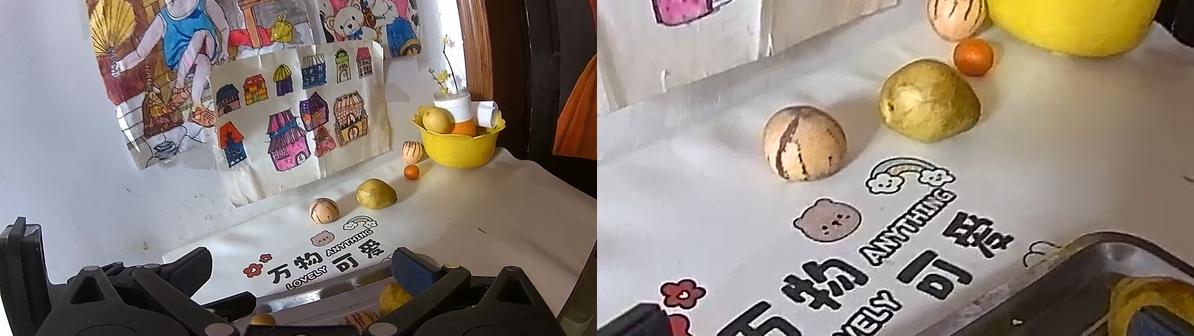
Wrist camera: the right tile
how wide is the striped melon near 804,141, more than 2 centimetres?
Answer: yes
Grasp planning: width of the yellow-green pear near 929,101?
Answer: 6.3 centimetres
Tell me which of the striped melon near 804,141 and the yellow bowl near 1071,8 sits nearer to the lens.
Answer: the striped melon
